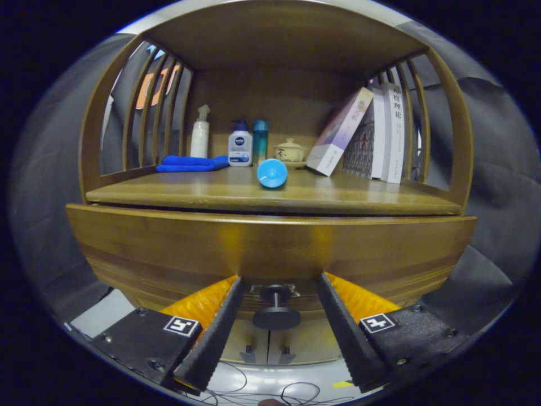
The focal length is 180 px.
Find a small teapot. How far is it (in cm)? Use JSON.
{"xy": [288, 151], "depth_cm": 39.8}
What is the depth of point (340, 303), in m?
0.092
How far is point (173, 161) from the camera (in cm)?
32.9
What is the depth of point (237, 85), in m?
0.401
